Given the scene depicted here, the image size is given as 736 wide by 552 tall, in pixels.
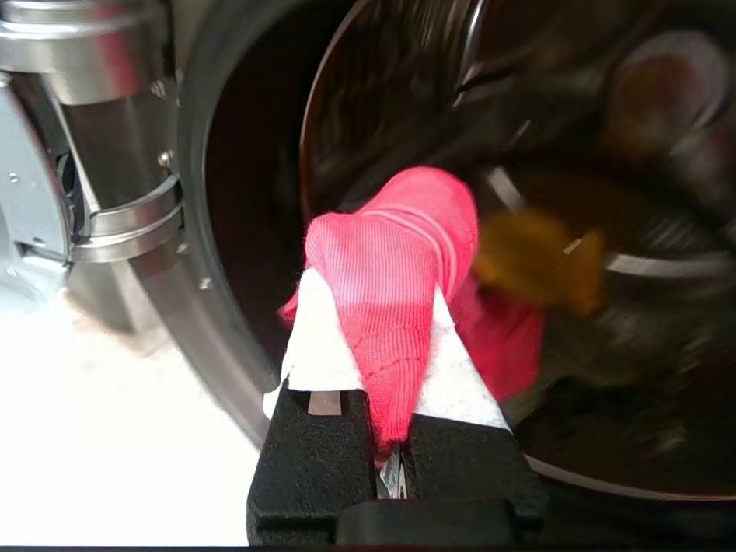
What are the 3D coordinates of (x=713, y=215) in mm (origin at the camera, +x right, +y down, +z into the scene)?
(410, -72, 633)

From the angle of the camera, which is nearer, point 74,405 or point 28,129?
point 28,129

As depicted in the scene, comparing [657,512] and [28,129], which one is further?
[657,512]

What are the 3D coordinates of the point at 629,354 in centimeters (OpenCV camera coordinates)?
(30.8, 9.4, 62.1)

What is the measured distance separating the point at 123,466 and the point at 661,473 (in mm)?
668

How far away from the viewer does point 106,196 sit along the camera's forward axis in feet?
1.071

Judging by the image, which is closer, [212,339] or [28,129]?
[28,129]

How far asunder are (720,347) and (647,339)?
74mm

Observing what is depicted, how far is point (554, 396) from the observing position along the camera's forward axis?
0.542m

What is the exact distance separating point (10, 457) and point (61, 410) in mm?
89

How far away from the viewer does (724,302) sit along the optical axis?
24.98 inches

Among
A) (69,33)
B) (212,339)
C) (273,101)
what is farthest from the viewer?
(212,339)

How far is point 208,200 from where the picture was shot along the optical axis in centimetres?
32.9

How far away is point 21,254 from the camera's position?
1.099ft

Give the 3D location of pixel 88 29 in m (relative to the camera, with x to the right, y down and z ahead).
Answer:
(-0.134, -0.119, 0.228)

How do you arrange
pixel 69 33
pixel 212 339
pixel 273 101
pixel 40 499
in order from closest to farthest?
pixel 69 33 < pixel 273 101 < pixel 212 339 < pixel 40 499

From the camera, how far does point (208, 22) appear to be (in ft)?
0.799

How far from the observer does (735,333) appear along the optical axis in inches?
24.06

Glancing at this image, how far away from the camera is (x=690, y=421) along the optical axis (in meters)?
0.497

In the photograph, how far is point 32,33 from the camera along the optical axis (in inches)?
8.49

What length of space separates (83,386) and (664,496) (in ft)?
2.479

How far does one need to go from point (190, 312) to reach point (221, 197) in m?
0.151

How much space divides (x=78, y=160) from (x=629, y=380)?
0.577m
